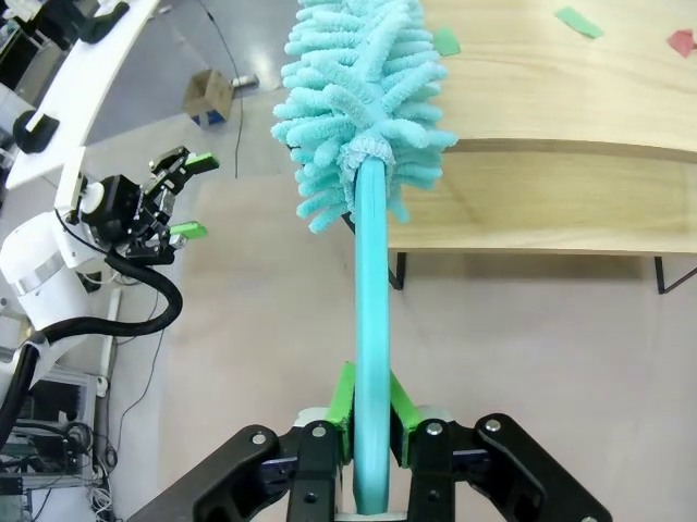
Quick one: depth of the spot at pixel [277, 34], in centimeters? -> Approx. 215.8 centimetres.
i need the depth for the spot at pixel [553, 442]
(in centimeters) -> Approx. 43.2 centimetres.
Distance between the spot at pixel [133, 176] and the spot at pixel [553, 442] please
(in centimeters) -> Approx. 249.7 centimetres.
please estimate depth for the spot at pixel [133, 176]
(in centimeters) -> Approx. 216.8 centimetres.
What's the depth of the spot at pixel [200, 280] in this frame, in centimeters? -> Approx. 66.4 centimetres.
Find which of the spot at pixel [198, 487] and the spot at pixel [655, 250] lies farther from the camera. -> The spot at pixel [655, 250].
What distance is the spot at pixel [668, 392] from the camera at, in centimeters? -> Approx. 39.3 centimetres.
